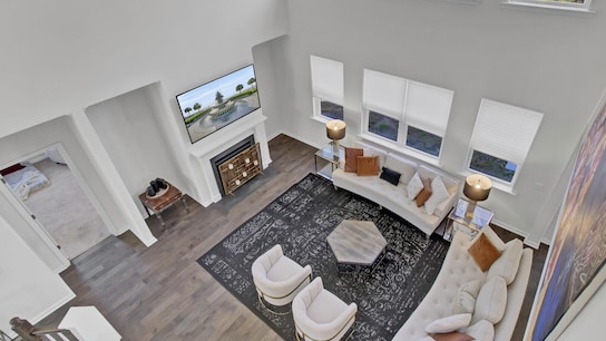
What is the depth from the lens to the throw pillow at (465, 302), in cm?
430.1
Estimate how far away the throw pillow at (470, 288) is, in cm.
449.6
